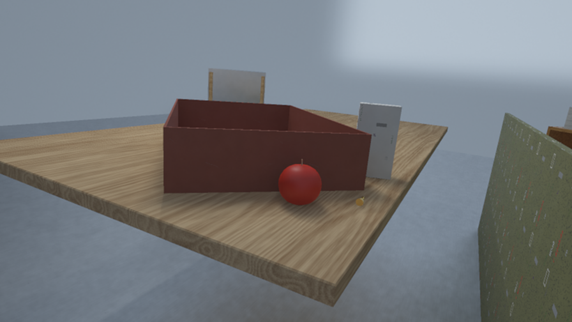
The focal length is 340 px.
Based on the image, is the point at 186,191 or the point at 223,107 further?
the point at 223,107

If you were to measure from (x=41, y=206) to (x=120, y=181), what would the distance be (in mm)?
1697

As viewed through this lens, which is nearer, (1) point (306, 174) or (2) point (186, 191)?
(1) point (306, 174)

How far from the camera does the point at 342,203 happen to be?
62.9cm

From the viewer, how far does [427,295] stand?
1.399m

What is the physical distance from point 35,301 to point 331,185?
117.2 cm

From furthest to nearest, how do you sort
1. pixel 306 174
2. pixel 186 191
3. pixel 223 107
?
pixel 223 107 → pixel 186 191 → pixel 306 174

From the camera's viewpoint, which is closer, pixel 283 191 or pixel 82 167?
pixel 283 191

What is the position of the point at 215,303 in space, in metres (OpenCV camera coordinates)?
(-0.261, 0.525, 1.248)

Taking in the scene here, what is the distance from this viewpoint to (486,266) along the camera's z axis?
1410 millimetres

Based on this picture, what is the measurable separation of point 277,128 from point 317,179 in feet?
2.265

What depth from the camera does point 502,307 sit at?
0.957 m

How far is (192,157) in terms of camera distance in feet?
1.979

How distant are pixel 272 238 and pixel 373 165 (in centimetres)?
42.0

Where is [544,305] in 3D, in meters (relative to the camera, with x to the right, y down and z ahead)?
(0.469, 0.261, 0.613)

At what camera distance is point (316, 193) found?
0.582 m

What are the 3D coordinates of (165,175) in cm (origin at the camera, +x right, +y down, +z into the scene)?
(-21.3, 2.5, 59.9)

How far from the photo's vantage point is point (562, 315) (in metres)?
0.520

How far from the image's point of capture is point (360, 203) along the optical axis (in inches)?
24.42

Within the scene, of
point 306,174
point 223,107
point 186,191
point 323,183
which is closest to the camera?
point 306,174

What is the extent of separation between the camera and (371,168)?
2.664 ft

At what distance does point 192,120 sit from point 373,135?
0.648 m

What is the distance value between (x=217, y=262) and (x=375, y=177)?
96.5 centimetres
